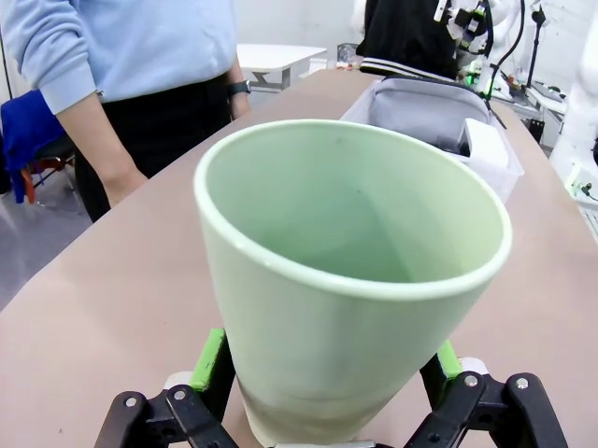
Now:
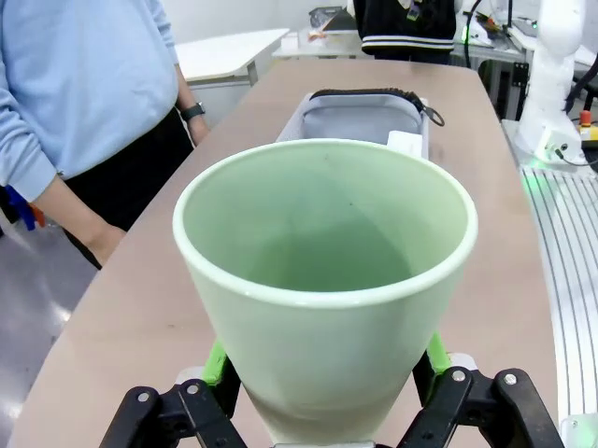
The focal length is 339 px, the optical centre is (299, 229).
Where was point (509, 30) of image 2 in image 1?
[528, 90]
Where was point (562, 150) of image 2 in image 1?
[588, 189]
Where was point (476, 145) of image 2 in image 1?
[525, 159]
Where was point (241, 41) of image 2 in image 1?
[279, 50]
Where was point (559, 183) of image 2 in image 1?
[584, 219]
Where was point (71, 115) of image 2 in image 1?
[132, 32]
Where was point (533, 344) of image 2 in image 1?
out of view
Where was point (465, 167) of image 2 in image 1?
hidden
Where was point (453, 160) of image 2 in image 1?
hidden
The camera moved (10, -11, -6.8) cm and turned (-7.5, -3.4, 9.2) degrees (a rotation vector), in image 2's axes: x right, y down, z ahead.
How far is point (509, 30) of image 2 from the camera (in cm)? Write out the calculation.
Same point in image 1: (528, 90)
Lens distortion: too large to triangulate
Depth ≈ 149.0 cm
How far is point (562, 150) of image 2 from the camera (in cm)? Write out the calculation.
Same point in image 1: (588, 189)
Lens distortion: too large to triangulate
Depth ≈ 63.8 cm
